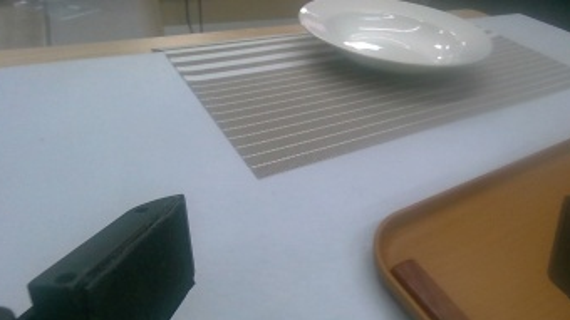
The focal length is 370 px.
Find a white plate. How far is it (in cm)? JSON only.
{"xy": [401, 37], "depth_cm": 45.2}
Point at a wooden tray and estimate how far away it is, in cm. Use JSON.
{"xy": [463, 247], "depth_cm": 21.3}
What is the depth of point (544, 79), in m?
0.43
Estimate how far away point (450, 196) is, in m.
0.23
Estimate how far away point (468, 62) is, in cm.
34.8
